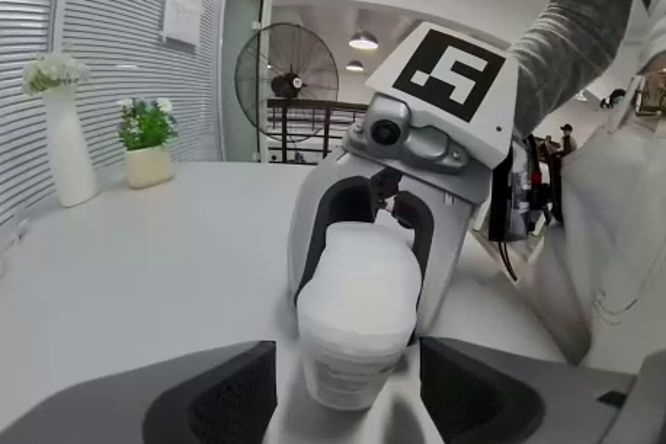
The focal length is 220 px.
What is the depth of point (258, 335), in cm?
13.7
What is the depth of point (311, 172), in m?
0.151
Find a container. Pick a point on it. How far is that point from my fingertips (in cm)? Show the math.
Where the fingertips would meet: pixel (364, 330), depth ≈ 11.0 cm
Container: pixel (355, 307), depth ≈ 7.8 cm
Forward = object depth − fingertip depth = 7.8 − 11.0 = -3.2 cm
Right of the fingertips ≈ -0.6 cm
Down from the fingertips ≈ -2.4 cm
Distance = √(forward² + right² + down²) = √((-3.2)² + (-0.6)² + (-2.4)²) = 4.0 cm
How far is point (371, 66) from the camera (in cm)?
295.4
